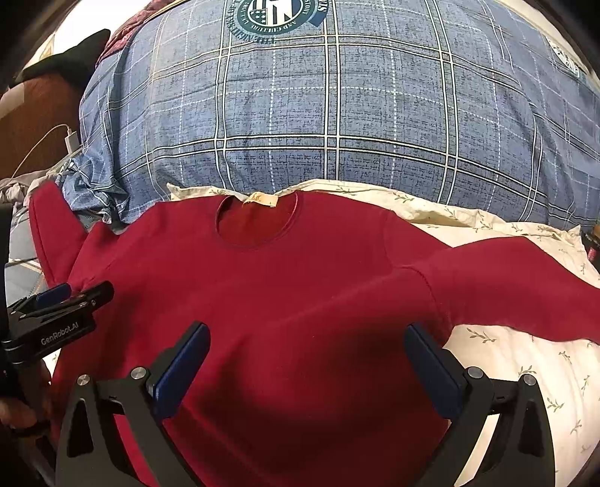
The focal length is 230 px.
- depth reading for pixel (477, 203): 24.7 centimetres
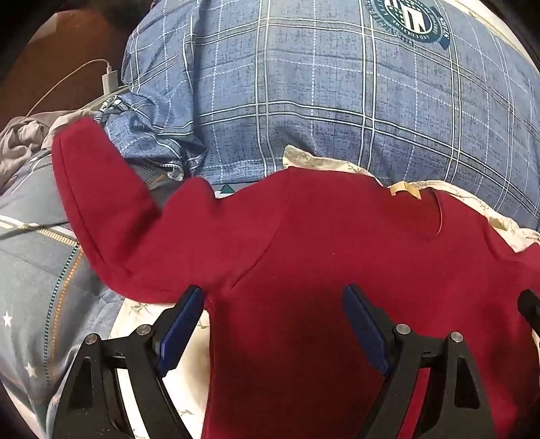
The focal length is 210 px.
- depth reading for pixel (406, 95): 19.7 centimetres
